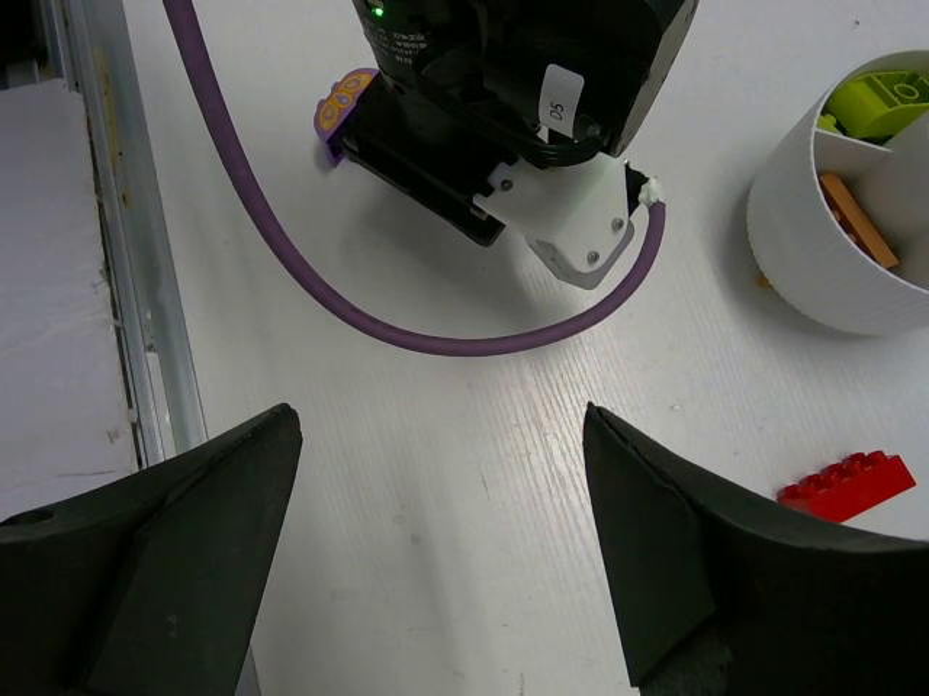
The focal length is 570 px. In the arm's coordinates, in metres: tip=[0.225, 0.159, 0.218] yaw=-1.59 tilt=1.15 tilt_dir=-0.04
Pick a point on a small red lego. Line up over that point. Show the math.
Small red lego: at (857, 485)
Spot straight below the gripper: (440, 470)
Offset right in the picture ≈ 0.236 m
Offset up in the picture ≈ -0.008 m
Picture right, in the arm's axes = (cos(yaw), sin(yaw)) = (cos(-1.59), sin(-1.59)) = (-0.019, -1.000)
Picture up, in the arm's axes = (-sin(yaw), cos(yaw)) = (1.000, -0.019)
Move = offset right × picture right + offset up × picture up = 0.236 × (-0.019, -1.000) + (-0.008) × (1.000, -0.019) = (-0.012, -0.236) m
Target = tip + move = (0.225, 0.159) + (-0.012, -0.236) = (0.213, -0.077) m
Length of the move = √((-0.012)² + (-0.236)²) = 0.236 m
Lined up before the move (within 0.02 m)? 0.236 ≥ 0.02, so no
